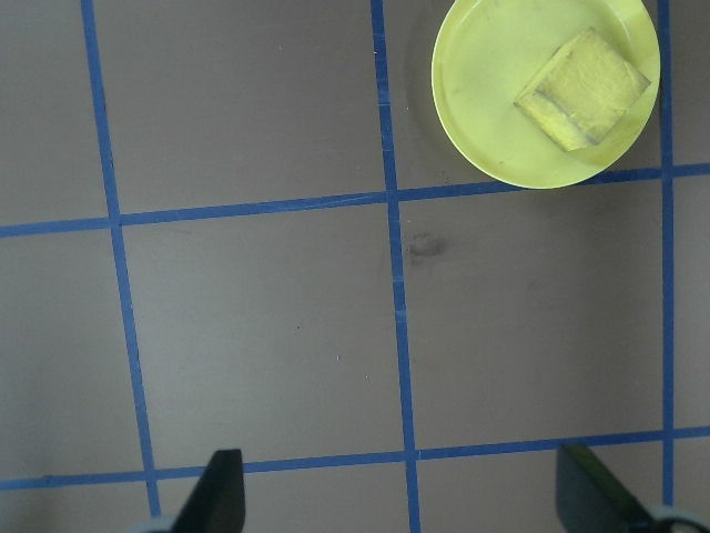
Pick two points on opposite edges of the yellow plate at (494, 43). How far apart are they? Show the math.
True span ~ 17.7 cm
Edges: (434, 94), (656, 94)
Span in the image = 656 - 434 = 222 px
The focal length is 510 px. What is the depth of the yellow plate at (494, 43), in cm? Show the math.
Depth = focal length * true span / span in the image = 510 * 17.7 / 222 = 40.7 cm
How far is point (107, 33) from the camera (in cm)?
42.5
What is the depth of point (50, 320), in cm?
45.7
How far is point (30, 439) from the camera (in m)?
0.472
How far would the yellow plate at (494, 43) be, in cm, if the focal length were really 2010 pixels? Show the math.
Depth = focal length * true span / span in the image = 2010 * 17.7 / 222 = 160.3 cm
